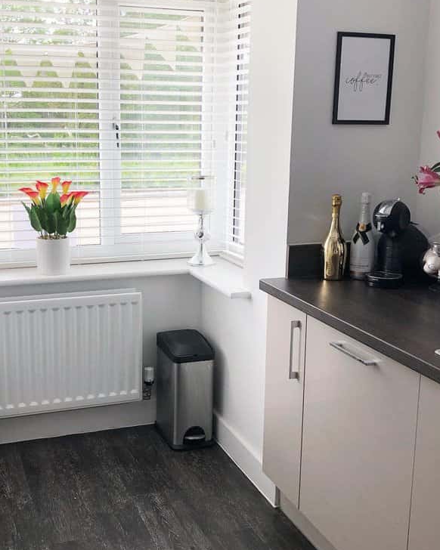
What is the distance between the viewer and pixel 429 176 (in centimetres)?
235

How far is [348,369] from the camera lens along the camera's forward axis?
2.23m

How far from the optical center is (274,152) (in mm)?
2854

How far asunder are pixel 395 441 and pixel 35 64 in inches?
93.0

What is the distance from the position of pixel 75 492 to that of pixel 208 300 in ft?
3.70

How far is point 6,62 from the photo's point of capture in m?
3.32

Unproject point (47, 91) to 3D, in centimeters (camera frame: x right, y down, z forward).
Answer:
(-80, -86, 340)

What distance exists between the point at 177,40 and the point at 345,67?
3.75ft

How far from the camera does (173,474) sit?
3240 millimetres

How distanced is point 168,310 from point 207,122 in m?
0.97

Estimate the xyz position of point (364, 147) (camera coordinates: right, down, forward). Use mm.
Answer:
(557, -491, 2860)

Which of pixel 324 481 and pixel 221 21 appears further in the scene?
pixel 221 21

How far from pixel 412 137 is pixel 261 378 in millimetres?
1140

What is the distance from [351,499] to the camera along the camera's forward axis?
7.46ft

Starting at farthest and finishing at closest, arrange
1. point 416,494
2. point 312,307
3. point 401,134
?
point 401,134 → point 312,307 → point 416,494

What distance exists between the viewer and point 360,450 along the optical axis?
2.20 meters

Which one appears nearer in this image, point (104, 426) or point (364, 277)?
point (364, 277)

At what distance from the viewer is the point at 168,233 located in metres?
3.74

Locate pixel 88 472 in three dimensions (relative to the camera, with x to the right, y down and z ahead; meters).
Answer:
(-0.58, 0.87, 3.24)

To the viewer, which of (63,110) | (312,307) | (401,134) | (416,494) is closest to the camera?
(416,494)

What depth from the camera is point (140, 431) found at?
12.0 feet

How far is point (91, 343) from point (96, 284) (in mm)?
288

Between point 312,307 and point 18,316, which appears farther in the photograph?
point 18,316
